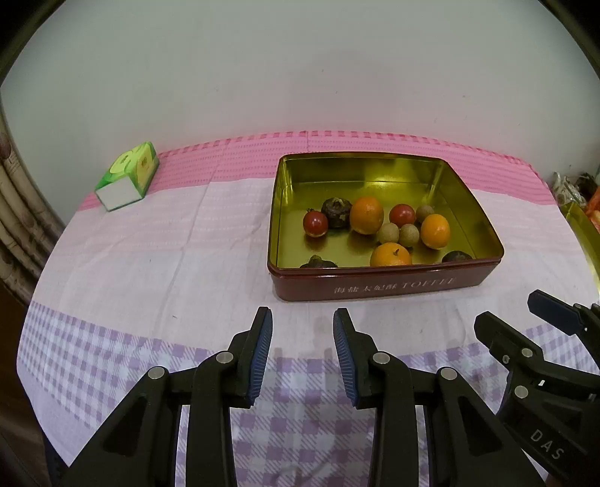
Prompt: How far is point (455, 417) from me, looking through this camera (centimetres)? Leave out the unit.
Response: 4.3

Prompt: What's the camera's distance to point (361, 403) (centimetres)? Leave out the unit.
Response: 6.4

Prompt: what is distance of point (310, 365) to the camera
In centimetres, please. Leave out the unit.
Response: 17.3

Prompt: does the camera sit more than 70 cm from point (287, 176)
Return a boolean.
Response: false

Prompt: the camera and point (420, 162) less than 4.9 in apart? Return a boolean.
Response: false

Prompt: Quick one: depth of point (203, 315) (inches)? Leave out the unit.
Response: 8.0

